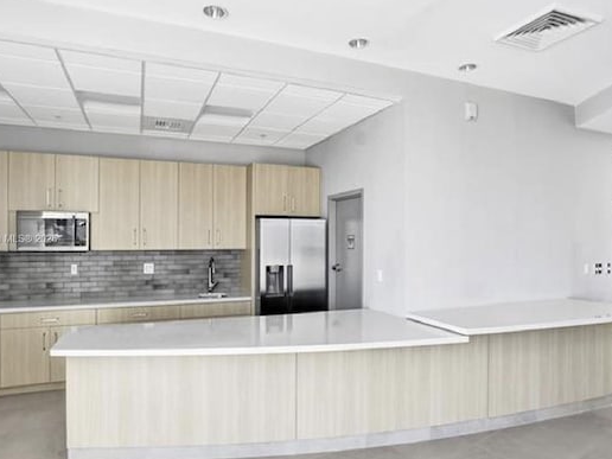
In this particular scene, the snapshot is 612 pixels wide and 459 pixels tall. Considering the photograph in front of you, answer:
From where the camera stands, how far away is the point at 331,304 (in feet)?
17.4

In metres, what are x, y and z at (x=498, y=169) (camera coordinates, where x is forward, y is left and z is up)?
(4.33, -1.85, 0.58)

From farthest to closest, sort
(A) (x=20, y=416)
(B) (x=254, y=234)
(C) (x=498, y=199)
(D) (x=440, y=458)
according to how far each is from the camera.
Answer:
(B) (x=254, y=234)
(C) (x=498, y=199)
(A) (x=20, y=416)
(D) (x=440, y=458)

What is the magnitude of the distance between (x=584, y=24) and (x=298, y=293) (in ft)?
11.7

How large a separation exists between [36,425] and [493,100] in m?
5.00

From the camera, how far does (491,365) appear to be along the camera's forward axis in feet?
11.9

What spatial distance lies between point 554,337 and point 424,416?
148 centimetres

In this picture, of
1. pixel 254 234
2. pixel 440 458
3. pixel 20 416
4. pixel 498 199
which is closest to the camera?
pixel 440 458

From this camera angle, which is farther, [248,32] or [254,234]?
[254,234]

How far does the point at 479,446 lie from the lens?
327 cm

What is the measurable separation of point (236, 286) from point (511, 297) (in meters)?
3.18

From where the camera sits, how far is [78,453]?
2.85m

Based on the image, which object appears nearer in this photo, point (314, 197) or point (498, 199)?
point (498, 199)

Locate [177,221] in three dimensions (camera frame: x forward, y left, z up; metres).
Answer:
(5.05, 1.50, 0.09)

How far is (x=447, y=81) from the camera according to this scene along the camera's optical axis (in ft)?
13.5

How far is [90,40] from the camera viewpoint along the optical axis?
2845 mm

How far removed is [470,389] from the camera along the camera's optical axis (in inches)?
139

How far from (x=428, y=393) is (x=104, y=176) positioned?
154 inches

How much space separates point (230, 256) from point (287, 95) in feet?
8.21

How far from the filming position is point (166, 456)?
9.53 ft

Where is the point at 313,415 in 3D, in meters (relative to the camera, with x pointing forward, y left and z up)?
(3.07, -0.05, -1.31)

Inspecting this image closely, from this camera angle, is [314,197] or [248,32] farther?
[314,197]

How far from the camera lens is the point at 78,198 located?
4647 millimetres
